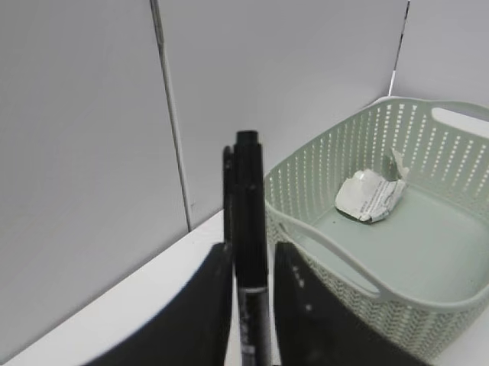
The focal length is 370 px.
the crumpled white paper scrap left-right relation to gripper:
Right.
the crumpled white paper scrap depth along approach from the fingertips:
0.218 m.
